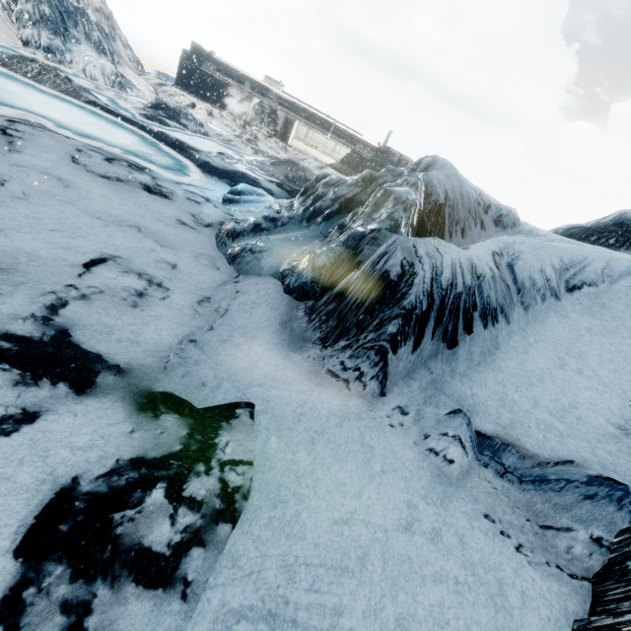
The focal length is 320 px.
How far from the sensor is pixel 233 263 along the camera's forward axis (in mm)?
9180

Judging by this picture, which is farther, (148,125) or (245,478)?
(148,125)

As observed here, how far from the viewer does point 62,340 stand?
456 cm

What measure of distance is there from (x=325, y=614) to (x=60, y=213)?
9289 millimetres

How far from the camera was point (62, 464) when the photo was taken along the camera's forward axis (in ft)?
10.7

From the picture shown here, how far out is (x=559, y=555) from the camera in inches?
130

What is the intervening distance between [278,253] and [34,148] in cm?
850

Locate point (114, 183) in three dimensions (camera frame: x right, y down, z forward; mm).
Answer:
(-6464, -4240, 10164)

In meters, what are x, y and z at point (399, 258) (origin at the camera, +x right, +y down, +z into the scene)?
(1.44, -0.97, 5.40)

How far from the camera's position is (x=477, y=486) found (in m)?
4.00

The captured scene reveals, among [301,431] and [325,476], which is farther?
[301,431]

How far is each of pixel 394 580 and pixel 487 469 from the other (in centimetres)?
194

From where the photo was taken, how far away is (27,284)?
514cm

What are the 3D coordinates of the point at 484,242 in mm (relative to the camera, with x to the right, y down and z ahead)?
(4030, -1751, 7520)

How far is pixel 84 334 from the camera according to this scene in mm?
4879

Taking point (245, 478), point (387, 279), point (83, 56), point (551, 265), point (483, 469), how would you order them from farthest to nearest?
point (83, 56)
point (551, 265)
point (387, 279)
point (483, 469)
point (245, 478)

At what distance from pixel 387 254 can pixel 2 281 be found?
20.6ft

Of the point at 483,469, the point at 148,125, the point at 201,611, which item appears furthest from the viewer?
the point at 148,125

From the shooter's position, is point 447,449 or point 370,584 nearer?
point 370,584

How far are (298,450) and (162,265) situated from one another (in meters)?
5.66

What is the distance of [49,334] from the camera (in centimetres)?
453

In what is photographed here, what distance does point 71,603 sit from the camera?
100 inches

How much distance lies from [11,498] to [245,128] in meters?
39.0
